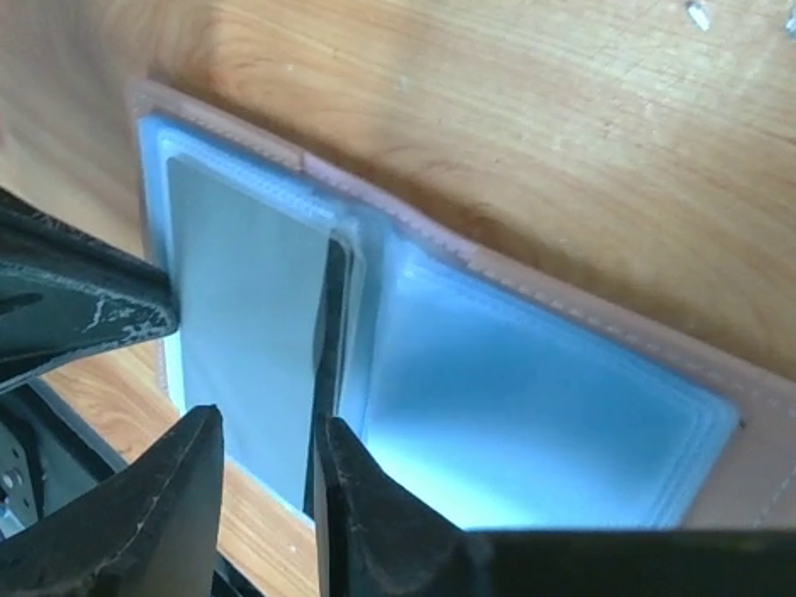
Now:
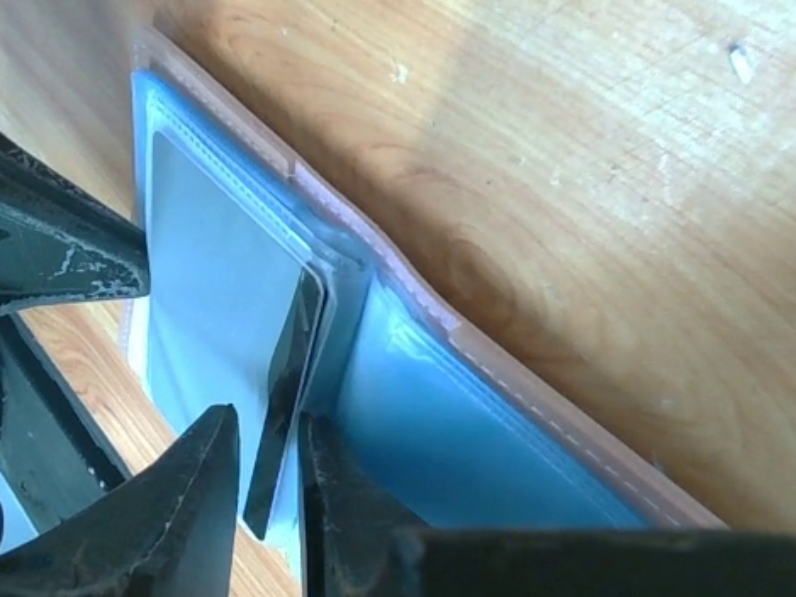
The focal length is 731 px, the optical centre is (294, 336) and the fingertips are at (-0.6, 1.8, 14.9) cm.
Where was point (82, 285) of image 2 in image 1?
[114, 333]
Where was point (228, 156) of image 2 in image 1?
[241, 165]
